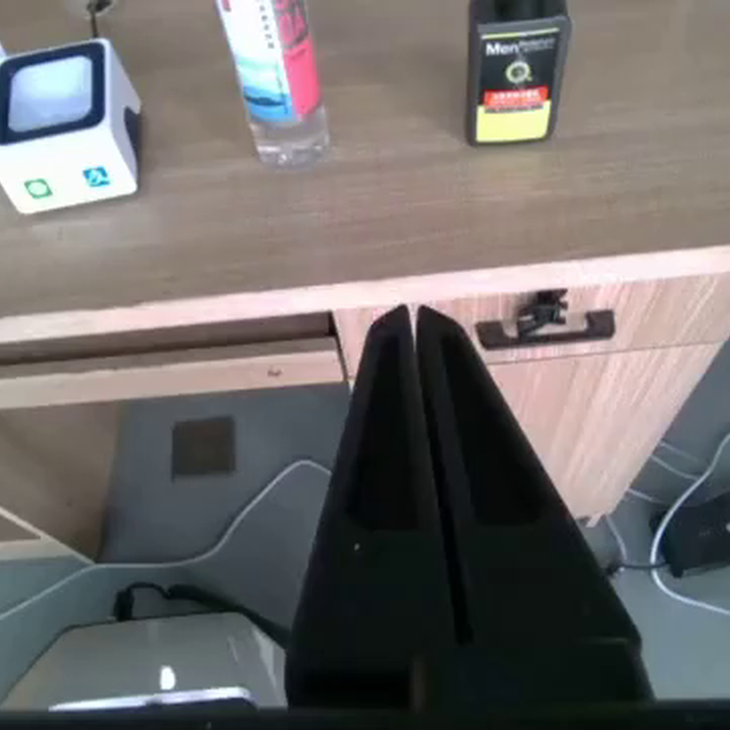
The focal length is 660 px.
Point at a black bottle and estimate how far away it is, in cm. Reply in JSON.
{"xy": [522, 29], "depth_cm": 41.7}
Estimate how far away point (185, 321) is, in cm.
47.2
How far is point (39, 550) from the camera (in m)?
1.078
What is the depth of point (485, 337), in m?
0.514
